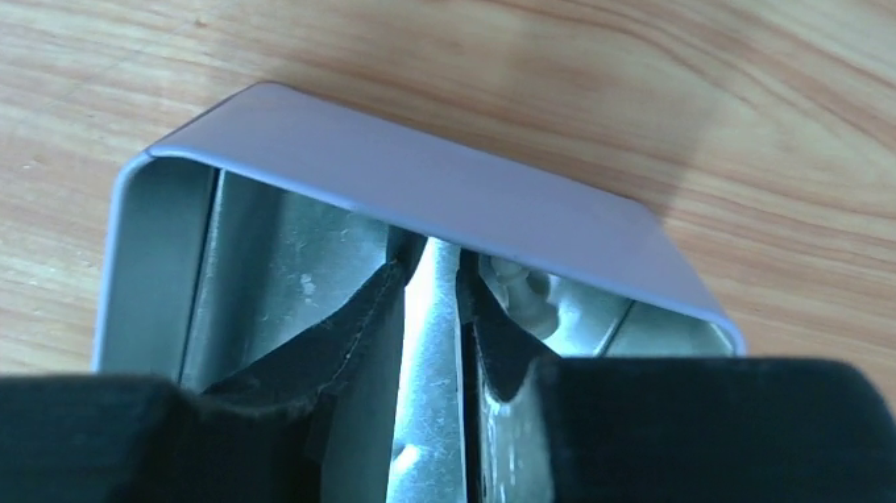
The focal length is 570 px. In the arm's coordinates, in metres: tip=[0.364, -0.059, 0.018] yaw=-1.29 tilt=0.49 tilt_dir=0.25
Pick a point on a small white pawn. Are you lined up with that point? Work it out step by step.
Small white pawn: at (531, 311)
Spot straight below the gripper: (428, 272)
Offset right in the image ~ 0.028 m
Offset up in the image ~ -0.011 m
Image right, in the arm's axes = (cos(yaw), sin(yaw)) = (cos(-1.29), sin(-1.29)) = (0.277, -0.961)
Image up, in the arm's axes = (-sin(yaw), cos(yaw)) = (0.961, 0.277)
Move = offset right * image right + offset up * image up = 0.028 * (0.277, -0.961) + (-0.011) * (0.961, 0.277) = (-0.003, -0.030) m
Goal = tip + move = (0.364, -0.059) + (-0.003, -0.030) = (0.361, -0.089) m
Length of the move = sqrt((-0.003)**2 + (-0.030)**2) = 0.030 m
Lined up (within 0.02 m)? 0.030 >= 0.02, so no
